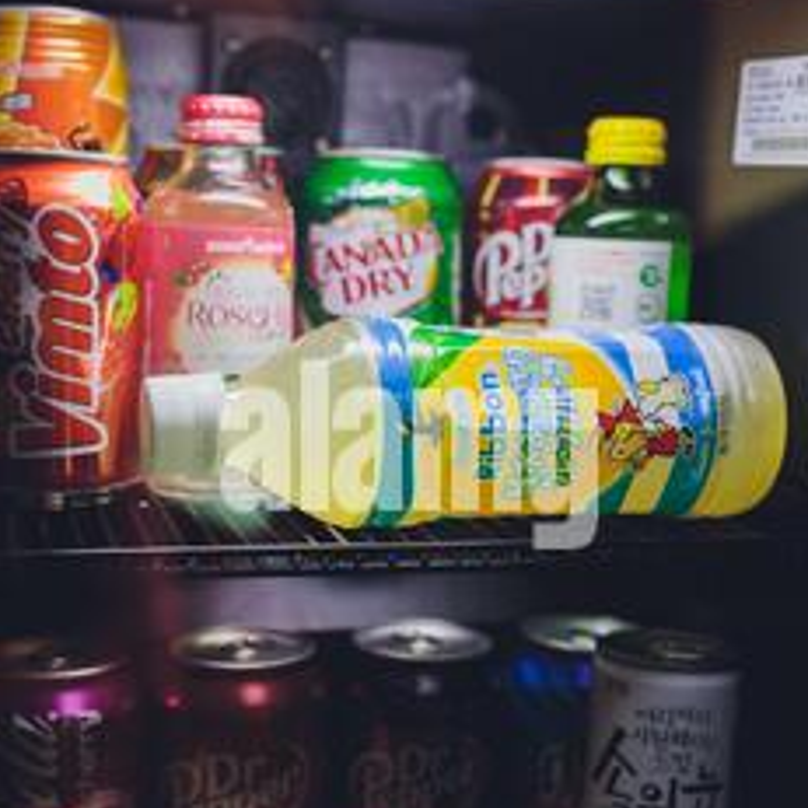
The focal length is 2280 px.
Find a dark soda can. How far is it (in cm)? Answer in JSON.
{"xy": [550, 739], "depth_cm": 92.2}
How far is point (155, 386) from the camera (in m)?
0.795
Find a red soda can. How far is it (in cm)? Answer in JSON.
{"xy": [54, 323], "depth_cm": 77.2}
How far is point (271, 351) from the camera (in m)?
0.822
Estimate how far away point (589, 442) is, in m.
0.810
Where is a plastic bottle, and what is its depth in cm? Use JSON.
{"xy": [484, 424], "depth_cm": 79.5}
